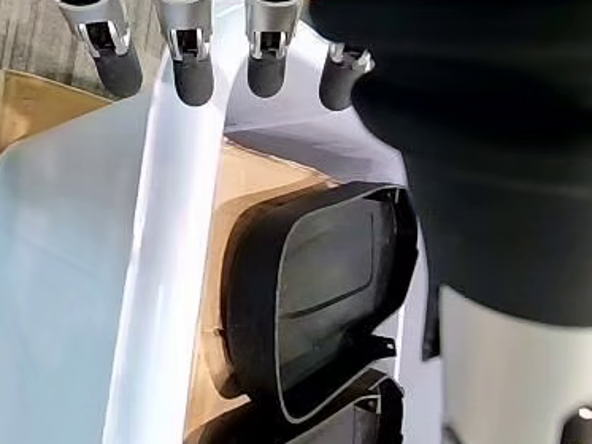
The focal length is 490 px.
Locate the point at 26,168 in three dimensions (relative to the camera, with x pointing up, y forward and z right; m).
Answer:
(0.045, 0.398, -0.232)

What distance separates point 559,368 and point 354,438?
48.4 centimetres

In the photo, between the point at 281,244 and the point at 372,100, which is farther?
the point at 281,244

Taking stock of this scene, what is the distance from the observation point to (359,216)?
19.31 inches

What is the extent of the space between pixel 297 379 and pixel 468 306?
0.351 meters

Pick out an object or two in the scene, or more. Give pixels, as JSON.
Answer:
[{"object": "box wall", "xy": [165, 268]}]

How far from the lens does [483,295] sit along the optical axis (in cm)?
7.2

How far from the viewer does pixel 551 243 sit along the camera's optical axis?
62mm

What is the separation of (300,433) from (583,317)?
31.1 cm

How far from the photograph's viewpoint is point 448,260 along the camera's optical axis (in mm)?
74

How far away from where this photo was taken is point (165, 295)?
0.645 feet

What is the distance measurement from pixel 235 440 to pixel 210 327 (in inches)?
2.96

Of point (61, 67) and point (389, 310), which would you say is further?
point (61, 67)

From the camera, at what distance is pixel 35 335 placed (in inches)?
13.65

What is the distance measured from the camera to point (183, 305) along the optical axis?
20.0cm

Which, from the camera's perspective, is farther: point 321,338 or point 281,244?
point 321,338

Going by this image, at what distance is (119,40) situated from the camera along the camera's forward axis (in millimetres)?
138

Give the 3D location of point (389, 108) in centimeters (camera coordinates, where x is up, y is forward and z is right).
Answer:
(1.5, 6.7, 1.2)
